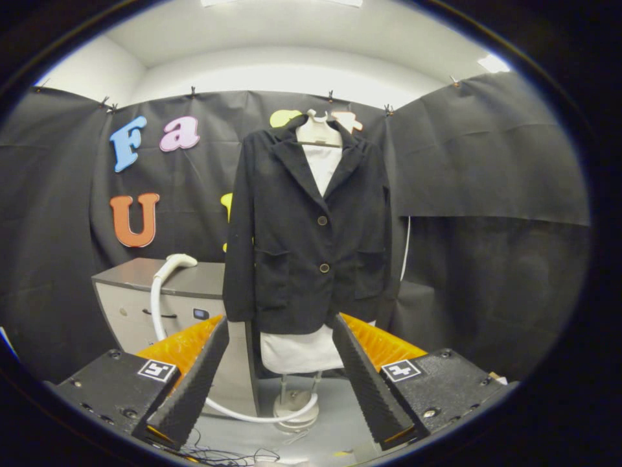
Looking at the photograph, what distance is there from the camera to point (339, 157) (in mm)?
539

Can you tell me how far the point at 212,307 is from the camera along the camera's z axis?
17.93 inches

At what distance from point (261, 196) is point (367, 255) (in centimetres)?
31.7

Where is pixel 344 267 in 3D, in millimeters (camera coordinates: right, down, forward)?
(85, 97, 513)

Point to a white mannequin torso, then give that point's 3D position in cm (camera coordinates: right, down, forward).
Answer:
(319,139), at (3.2, -30.5, 54.0)

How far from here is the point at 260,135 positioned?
506 mm

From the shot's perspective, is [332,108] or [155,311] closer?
[155,311]

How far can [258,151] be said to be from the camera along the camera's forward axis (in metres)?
0.489

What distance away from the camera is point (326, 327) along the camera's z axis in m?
0.511

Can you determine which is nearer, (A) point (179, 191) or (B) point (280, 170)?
(B) point (280, 170)

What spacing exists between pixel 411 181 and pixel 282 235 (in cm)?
83.3

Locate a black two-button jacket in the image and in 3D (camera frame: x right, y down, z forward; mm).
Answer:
[311, 239], at (1, 16, 491)

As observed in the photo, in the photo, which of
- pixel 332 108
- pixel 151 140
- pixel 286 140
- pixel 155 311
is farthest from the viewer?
pixel 332 108

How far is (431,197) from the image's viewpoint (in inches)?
33.32

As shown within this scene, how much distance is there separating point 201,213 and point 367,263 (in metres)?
0.740

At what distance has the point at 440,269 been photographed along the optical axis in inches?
33.96

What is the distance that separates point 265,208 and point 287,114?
790 mm

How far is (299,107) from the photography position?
0.941 m

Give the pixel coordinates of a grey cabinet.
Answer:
(144, 292)

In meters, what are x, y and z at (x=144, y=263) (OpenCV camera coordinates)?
(-0.624, 0.128, 0.595)
